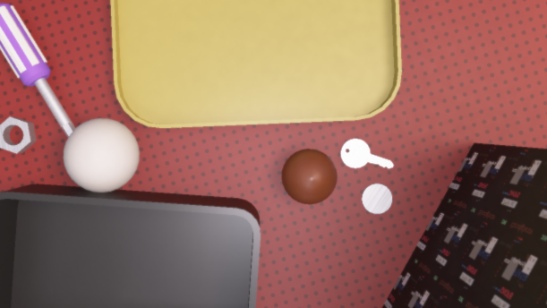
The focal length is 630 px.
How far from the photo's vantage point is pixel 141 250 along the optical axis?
50.9 centimetres

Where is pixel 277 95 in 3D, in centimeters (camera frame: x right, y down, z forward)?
(0.3, -4.7, 50.6)

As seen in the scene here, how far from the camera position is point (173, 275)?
510mm

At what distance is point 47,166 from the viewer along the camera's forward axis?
1.661 ft

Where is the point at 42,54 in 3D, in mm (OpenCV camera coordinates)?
(-183, -79, 491)

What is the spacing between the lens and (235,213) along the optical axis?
0.450 m

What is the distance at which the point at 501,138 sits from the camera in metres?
0.516

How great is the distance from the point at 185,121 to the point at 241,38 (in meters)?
0.080

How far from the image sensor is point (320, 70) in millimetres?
506

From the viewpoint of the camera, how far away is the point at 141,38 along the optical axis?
0.501 metres

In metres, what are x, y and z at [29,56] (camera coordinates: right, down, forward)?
(-0.189, -0.075, 0.478)

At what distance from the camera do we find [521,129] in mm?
516

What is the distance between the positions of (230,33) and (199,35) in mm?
25

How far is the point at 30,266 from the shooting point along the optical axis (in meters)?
0.506
